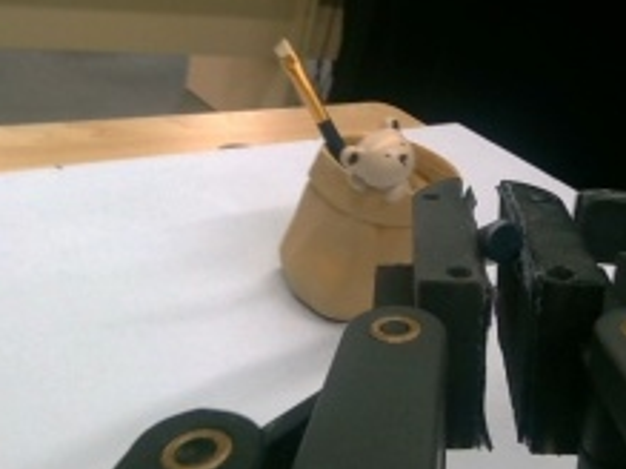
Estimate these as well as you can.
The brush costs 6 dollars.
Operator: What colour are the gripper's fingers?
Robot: The gripper's fingers are black.
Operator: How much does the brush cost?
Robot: The brush costs 6 dollars.
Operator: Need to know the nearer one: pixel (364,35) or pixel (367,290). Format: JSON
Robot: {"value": "pixel (367,290)"}
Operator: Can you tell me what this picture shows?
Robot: A robot gripper holds a small dark object near a tan pot with a little animal figure on its rim and a brush standing inside, all over a white surface.
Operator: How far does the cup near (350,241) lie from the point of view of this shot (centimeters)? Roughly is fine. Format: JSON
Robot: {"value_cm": 30}
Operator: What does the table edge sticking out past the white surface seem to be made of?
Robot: Light-coloured wood
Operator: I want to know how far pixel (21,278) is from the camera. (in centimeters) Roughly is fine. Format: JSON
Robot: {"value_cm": 31}
